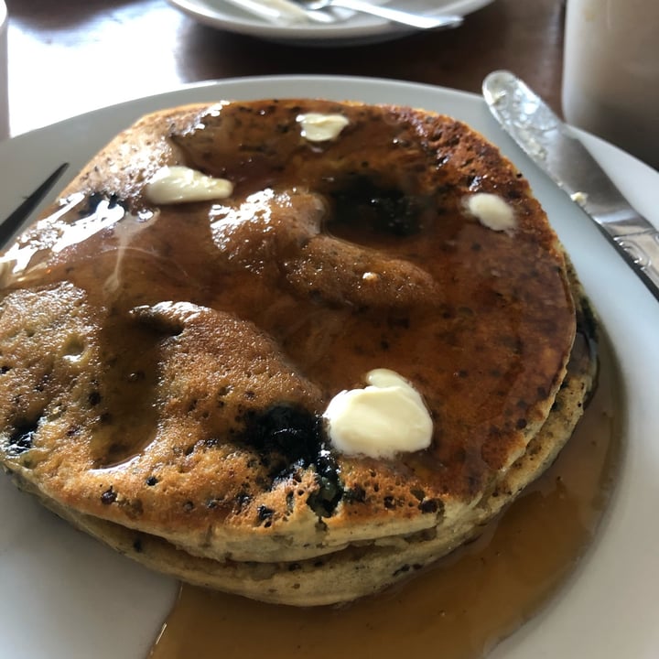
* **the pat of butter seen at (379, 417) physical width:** 3 centimetres
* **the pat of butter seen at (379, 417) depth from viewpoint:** 27 centimetres
